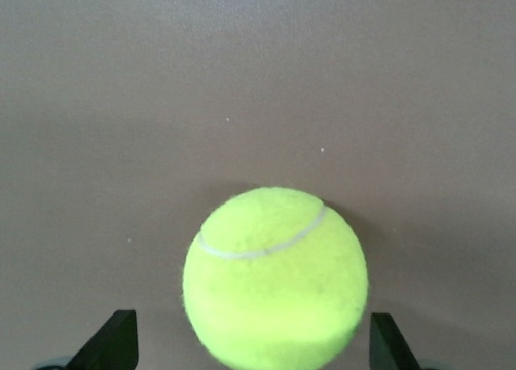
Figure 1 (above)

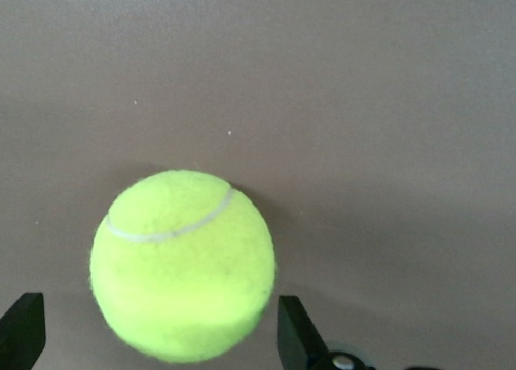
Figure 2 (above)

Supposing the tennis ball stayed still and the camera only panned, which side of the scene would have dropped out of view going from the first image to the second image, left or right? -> Left.
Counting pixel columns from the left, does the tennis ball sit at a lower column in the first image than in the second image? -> No.
